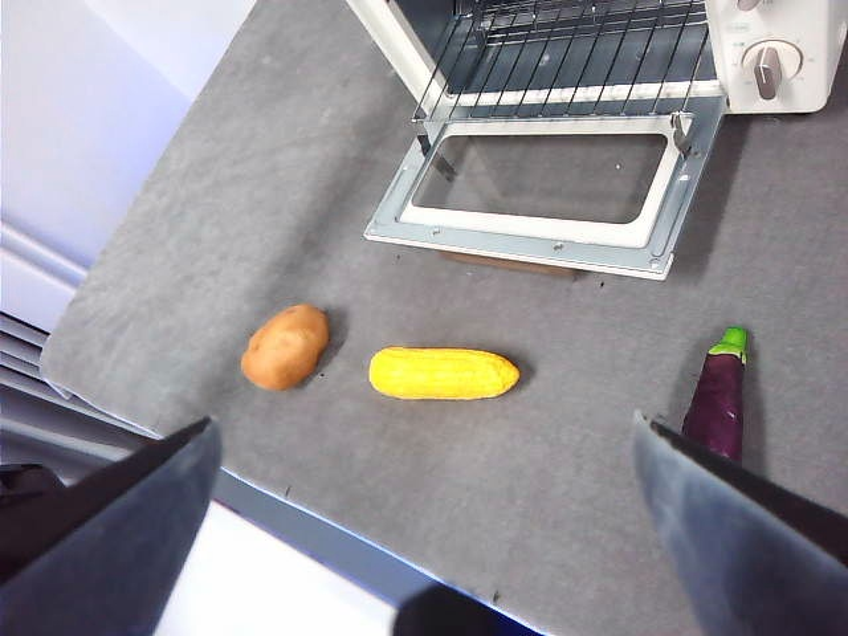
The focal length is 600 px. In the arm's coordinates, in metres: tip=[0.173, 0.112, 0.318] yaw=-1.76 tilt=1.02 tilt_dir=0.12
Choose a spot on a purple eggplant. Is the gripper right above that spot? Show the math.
Purple eggplant: pixel (713, 418)
Where the gripper would land: (647, 608)
Offset right in the picture: about 0.063 m
Offset up in the picture: about 0.098 m
Picture right, in the arm's axes = (cos(yaw), sin(yaw)) = (cos(-1.76), sin(-1.76)) = (-0.188, -0.982)
Picture up, in the arm's axes = (-sin(yaw), cos(yaw)) = (0.982, -0.188)
Move = offset right * picture right + offset up * picture up = 0.063 * (-0.188, -0.982) + 0.098 * (0.982, -0.188) = (0.084, -0.080) m
Goal = tip + move = (0.173, 0.112) + (0.084, -0.080) = (0.257, 0.032) m
Length of the move = sqrt(0.084^2 + (-0.080)^2) = 0.116 m
Lined up (within 0.02 m)? 0.116 >= 0.02, so no
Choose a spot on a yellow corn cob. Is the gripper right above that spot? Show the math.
Yellow corn cob: pixel (407, 374)
Where the gripper would land: (647, 608)
Offset right in the picture: about -0.151 m
Offset up in the picture: about 0.173 m
Picture right, in the arm's axes = (cos(yaw), sin(yaw)) = (cos(-1.76), sin(-1.76)) = (-0.188, -0.982)
Picture up, in the arm's axes = (-sin(yaw), cos(yaw)) = (0.982, -0.188)
Move = offset right * picture right + offset up * picture up = -0.151 * (-0.188, -0.982) + 0.173 * (0.982, -0.188) = (0.198, 0.116) m
Goal = tip + move = (0.173, 0.112) + (0.198, 0.116) = (0.371, 0.228) m
Length of the move = sqrt(0.198^2 + 0.116^2) = 0.229 m
Lined up (within 0.02 m)? 0.229 >= 0.02, so no
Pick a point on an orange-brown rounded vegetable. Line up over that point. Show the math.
Orange-brown rounded vegetable: pixel (281, 354)
Where the gripper would land: (647, 608)
Offset right in the picture: about -0.282 m
Offset up in the picture: about 0.219 m
Picture right, in the arm's axes = (cos(yaw), sin(yaw)) = (cos(-1.76), sin(-1.76)) = (-0.188, -0.982)
Picture up, in the arm's axes = (-sin(yaw), cos(yaw)) = (0.982, -0.188)
Move = offset right * picture right + offset up * picture up = -0.282 * (-0.188, -0.982) + 0.219 * (0.982, -0.188) = (0.268, 0.236) m
Goal = tip + move = (0.173, 0.112) + (0.268, 0.236) = (0.441, 0.348) m
Length of the move = sqrt(0.268^2 + 0.236^2) = 0.357 m
Lined up already (within 0.02 m)? 0.357 >= 0.02, so no
